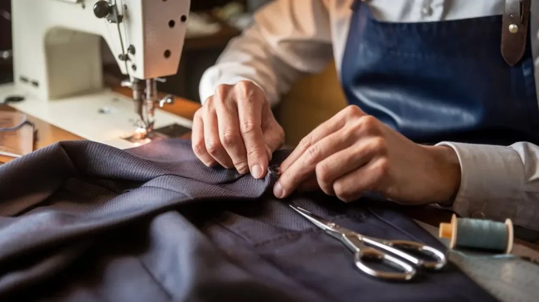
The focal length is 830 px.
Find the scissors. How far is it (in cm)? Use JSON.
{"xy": [378, 254], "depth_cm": 66.2}
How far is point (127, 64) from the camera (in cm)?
93.3
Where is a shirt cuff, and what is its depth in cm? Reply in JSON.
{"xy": [487, 180], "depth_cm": 78.3}
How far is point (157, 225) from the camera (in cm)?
66.1
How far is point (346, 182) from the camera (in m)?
0.742
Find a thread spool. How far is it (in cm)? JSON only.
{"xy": [478, 234], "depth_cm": 67.6}
